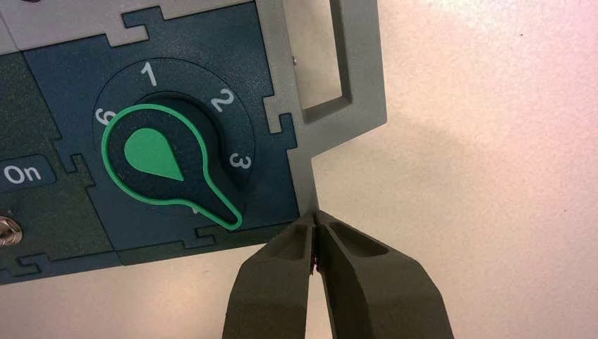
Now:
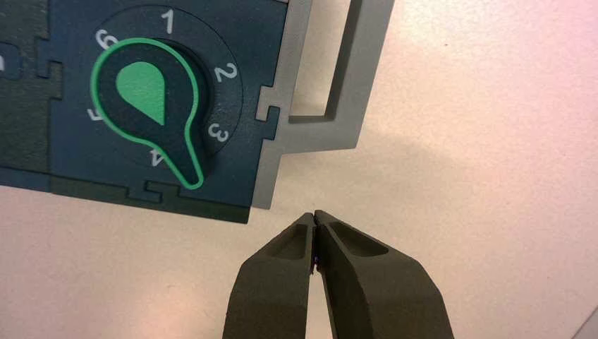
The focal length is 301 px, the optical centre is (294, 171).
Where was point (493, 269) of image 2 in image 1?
[538, 276]
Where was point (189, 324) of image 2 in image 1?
[222, 308]
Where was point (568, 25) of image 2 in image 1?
out of view
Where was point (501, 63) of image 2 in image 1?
[583, 57]
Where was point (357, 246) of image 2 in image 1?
on the gripper
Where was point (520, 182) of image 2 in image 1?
[582, 189]
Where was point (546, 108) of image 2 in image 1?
out of view
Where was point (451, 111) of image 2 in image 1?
[515, 109]
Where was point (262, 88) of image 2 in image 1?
moved
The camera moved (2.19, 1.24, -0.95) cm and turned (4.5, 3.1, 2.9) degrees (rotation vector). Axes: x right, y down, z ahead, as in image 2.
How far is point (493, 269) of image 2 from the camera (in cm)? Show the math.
Match in image 1: (538, 276)
Lens distortion: small
With the camera's turn undone = (538, 276) rotated by (-4.5, -3.1, -2.9) degrees = (524, 286)
Parallax in x = 524 - 493 = 31 px
Pixels from centre = 524 - 294 = 230 px
Depth = (focal length * move right - pixels from centre * move ahead) / parallax = (301 * 2.19 - 230 * (-0.95)) / 31 = (659.19 - (-218.5)) / 31 = 877.69 / 31 = 28.3 cm
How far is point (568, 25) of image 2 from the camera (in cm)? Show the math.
Match in image 1: out of view, so can't triangulate
Estimated depth ~ 22.1 cm
